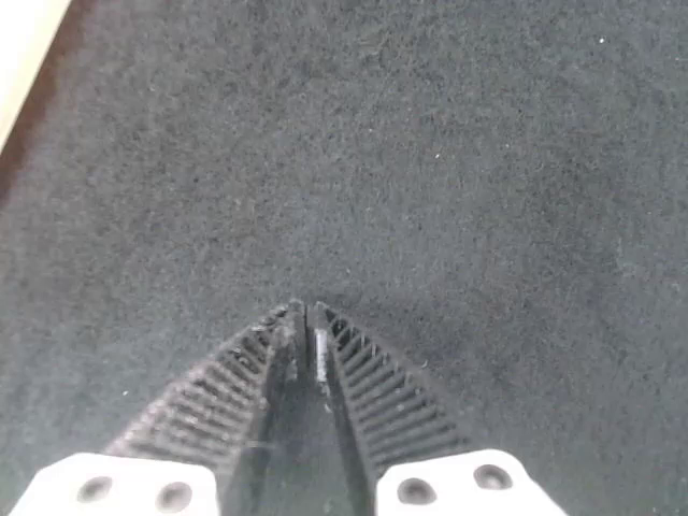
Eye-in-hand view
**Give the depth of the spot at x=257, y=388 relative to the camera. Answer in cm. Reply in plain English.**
The camera is separated from the spot at x=257, y=388 by 9 cm.

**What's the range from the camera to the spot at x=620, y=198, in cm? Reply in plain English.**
Measured from the camera, the spot at x=620, y=198 is 15 cm away.

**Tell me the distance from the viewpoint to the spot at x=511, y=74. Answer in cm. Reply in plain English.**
The spot at x=511, y=74 is at a depth of 15 cm.

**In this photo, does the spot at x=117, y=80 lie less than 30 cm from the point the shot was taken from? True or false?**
True

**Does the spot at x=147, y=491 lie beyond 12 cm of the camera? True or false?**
False

